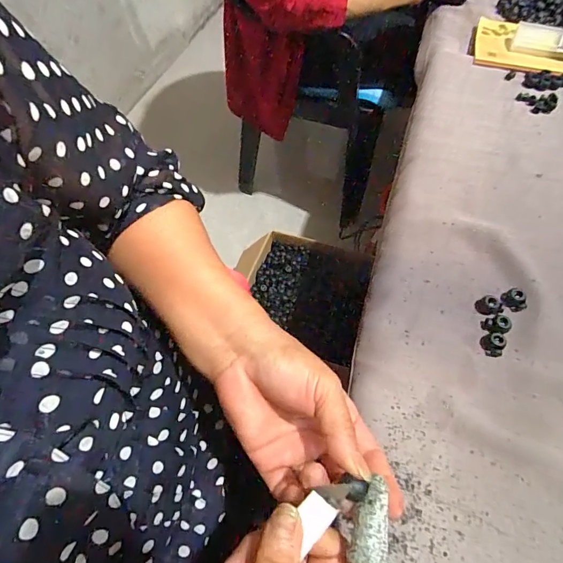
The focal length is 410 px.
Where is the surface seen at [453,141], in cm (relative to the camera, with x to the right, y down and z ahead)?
(19.8, -16.2, 46.6)

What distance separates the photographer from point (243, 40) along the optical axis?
0.755 m

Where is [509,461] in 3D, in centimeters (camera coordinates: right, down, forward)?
(16.6, 13.1, 29.5)

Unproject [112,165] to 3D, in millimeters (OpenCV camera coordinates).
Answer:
(-114, -79, 274)

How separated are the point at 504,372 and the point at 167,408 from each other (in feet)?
0.871

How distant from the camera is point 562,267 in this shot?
0.380 metres

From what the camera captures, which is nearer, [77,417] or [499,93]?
[77,417]

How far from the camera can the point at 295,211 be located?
113.1 centimetres

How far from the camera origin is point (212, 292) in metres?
0.288

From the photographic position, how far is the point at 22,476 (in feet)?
0.585

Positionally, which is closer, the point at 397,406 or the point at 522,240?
the point at 397,406

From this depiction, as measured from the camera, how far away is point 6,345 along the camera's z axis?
18.7 cm

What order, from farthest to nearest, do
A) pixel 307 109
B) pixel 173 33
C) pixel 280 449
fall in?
pixel 173 33 > pixel 307 109 > pixel 280 449

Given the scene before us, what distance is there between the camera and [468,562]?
0.266 metres

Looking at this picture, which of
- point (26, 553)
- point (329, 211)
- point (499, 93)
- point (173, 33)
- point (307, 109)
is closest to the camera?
point (26, 553)

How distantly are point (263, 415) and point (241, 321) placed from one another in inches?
2.48

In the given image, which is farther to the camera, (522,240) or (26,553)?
(522,240)

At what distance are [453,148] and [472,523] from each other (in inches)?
14.62

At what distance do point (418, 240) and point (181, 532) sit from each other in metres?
0.322

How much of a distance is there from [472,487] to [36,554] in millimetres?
268

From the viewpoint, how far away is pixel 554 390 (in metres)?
0.317

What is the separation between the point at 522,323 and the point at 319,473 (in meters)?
0.228

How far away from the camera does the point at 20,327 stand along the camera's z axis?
0.192 meters
